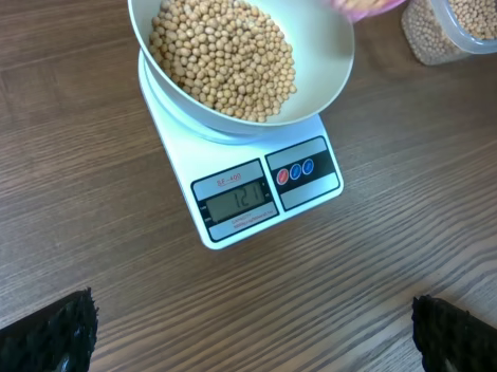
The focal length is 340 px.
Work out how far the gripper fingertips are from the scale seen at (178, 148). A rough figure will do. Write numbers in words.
Twenty-two centimetres.
